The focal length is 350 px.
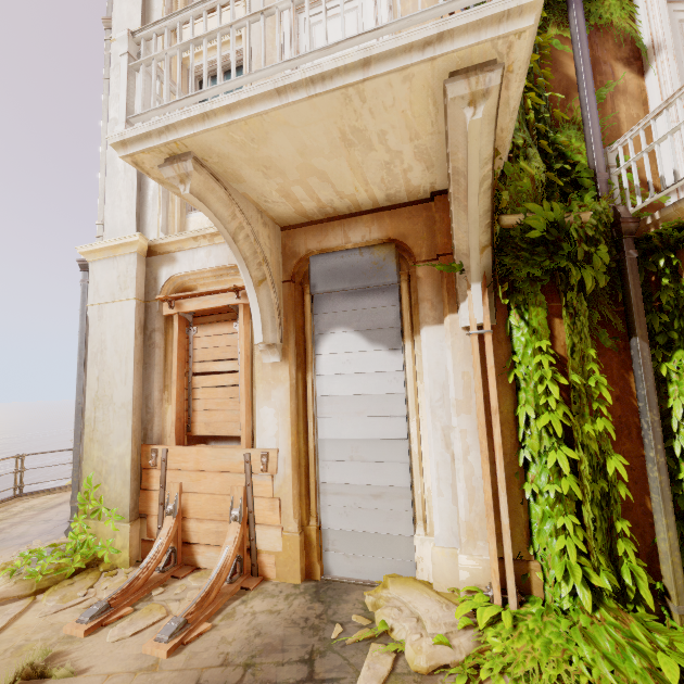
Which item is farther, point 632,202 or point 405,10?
point 405,10

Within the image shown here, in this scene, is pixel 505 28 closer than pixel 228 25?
Yes

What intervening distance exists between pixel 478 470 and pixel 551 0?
615 centimetres

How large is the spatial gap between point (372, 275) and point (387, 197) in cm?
93

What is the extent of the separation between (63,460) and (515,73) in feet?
267

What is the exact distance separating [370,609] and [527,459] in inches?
89.4

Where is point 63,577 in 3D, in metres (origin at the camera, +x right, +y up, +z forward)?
(-3.56, -3.01, 4.40)

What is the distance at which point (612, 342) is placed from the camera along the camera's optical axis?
13.4 feet

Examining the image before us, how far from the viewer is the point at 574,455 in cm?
333

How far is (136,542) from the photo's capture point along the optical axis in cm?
490

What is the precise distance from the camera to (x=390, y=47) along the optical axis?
2426 millimetres

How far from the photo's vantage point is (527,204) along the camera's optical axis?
3.62 meters

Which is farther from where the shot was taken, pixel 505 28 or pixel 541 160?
pixel 541 160

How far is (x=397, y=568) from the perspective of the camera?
4.09 m

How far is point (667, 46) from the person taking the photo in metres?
4.42

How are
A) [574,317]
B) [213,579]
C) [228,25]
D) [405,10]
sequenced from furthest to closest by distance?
[405,10], [213,579], [574,317], [228,25]

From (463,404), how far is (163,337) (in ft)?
14.7

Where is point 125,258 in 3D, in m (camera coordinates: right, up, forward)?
(-3.36, 1.29, 5.37)

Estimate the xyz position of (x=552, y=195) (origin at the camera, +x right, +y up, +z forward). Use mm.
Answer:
(2454, 1707, 4090)

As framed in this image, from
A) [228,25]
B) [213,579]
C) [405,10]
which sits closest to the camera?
[228,25]

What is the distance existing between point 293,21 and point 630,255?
399 centimetres

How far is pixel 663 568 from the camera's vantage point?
347 cm

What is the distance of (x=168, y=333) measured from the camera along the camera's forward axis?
541 centimetres
